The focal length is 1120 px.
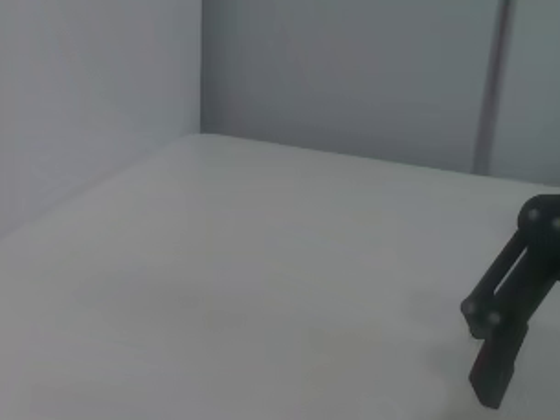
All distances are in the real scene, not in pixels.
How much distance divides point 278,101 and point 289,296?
0.326 metres

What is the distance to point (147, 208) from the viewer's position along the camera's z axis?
2.507 ft

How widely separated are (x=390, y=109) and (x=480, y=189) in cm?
11.1

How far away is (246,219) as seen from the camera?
0.753 m

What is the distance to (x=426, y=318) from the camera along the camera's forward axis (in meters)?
0.617

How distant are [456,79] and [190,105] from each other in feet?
0.708

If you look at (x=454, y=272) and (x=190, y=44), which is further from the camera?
(x=190, y=44)

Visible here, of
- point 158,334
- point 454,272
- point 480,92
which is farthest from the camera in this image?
point 480,92

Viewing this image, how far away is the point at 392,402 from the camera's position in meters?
0.526

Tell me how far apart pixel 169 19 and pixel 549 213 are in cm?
49.1

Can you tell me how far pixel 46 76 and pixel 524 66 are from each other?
1.161 ft

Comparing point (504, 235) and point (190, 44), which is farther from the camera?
point (190, 44)

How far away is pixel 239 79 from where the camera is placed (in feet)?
3.076

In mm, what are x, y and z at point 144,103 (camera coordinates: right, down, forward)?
(-102, -80, 848)

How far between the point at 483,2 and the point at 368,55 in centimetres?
9.8

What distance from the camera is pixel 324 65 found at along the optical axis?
905mm

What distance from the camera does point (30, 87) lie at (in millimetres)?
696

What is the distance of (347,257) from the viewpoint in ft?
2.284

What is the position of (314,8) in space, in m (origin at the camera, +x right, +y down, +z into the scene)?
(0.027, -0.157, 0.894)

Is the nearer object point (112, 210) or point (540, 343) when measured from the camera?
point (540, 343)

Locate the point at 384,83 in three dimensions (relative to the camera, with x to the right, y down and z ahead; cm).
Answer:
(8.2, -9.9, 89.1)

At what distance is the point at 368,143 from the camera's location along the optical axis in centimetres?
91.2

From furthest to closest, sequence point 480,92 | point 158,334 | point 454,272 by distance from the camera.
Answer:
point 480,92 → point 454,272 → point 158,334
